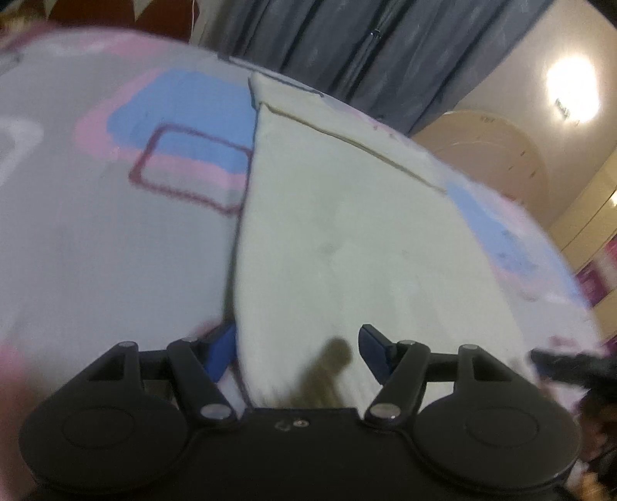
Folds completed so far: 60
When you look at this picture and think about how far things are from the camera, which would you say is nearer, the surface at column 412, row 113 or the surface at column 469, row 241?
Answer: The surface at column 469, row 241.
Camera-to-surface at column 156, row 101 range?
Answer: 0.269 m.
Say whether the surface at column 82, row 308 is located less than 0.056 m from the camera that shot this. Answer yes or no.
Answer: No.
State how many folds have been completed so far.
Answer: 60 folds have been completed so far.
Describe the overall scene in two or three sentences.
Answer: A pale cream cloth lies spread out on a patterned grey surface with blue and pink shapes, with a dark two-fingered gripper in the foreground. Grey curtains hang in the background, and a bright light shines at the upper right. Part of another dark gripper is visible at the right edge.
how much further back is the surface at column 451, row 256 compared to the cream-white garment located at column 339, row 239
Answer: 0.086 m.
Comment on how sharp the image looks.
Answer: The image is soft and somewhat blurry, especially toward the edges and in the background.
